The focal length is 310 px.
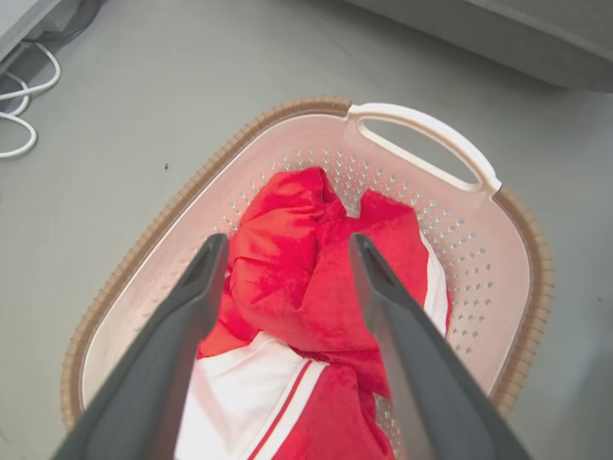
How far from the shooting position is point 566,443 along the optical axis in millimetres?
290

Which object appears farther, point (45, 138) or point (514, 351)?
point (45, 138)

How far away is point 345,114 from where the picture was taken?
0.232m

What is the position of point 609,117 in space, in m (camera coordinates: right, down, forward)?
(0.374, -0.138, 0.373)

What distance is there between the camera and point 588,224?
0.342 metres

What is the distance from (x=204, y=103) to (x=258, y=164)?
9.38 inches

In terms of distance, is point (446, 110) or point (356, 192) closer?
point (356, 192)

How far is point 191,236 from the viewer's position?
24.9cm

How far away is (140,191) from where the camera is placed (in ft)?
1.326

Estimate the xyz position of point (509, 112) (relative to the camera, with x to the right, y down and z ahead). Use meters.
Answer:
(0.255, -0.147, 0.387)

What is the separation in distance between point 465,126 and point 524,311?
0.278m

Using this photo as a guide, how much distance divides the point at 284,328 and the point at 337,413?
71 mm

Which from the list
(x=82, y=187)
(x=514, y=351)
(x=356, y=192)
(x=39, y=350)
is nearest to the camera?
(x=514, y=351)

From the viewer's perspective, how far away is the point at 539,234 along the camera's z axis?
7.42 inches

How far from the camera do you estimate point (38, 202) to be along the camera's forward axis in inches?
16.24

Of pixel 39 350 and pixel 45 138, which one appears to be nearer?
pixel 39 350

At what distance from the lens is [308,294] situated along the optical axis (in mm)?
216

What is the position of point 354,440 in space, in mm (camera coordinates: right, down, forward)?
(33, 146, 218)

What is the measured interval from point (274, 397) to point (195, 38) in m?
0.513

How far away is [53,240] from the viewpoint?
394mm

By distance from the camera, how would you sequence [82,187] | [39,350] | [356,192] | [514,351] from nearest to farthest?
1. [514,351]
2. [356,192]
3. [39,350]
4. [82,187]

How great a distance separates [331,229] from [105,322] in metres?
0.191

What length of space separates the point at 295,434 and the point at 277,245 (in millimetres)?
141
